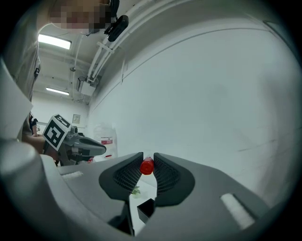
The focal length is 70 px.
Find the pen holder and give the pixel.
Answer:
[146, 208]

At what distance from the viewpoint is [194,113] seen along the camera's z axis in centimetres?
41.8

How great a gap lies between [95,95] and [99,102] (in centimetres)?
101.8

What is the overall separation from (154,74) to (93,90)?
271.5 centimetres

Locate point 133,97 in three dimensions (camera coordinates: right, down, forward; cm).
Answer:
(-21.1, -26.1, 82.4)

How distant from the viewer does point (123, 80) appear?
1059mm

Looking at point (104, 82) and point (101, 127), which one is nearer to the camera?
point (101, 127)

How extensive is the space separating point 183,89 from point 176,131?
308 mm

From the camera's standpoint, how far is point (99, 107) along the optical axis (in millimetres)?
1746

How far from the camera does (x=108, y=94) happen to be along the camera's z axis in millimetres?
1417

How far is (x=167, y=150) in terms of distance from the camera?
49.8cm

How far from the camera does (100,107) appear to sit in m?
1.663

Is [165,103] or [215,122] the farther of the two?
[165,103]

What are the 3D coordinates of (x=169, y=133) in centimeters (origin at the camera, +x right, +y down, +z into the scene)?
(13.4, 10.7, 51.1)

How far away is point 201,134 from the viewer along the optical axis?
0.378m

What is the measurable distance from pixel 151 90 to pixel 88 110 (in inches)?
184.43

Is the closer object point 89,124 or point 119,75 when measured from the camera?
point 119,75

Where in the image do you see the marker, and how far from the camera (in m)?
(146,167), 0.087 m

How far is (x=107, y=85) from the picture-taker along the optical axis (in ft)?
5.127
